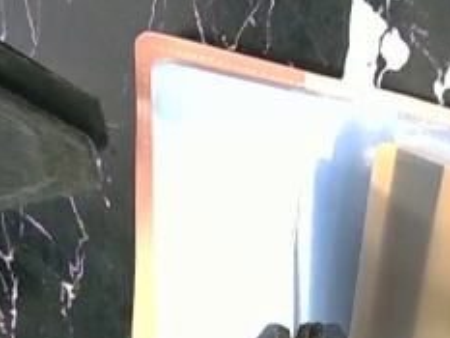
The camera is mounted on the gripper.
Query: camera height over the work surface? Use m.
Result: The camera is at 0.150 m.
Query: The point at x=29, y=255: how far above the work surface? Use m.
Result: It's 0.000 m up.
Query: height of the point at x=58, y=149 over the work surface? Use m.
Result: It's 0.053 m up.
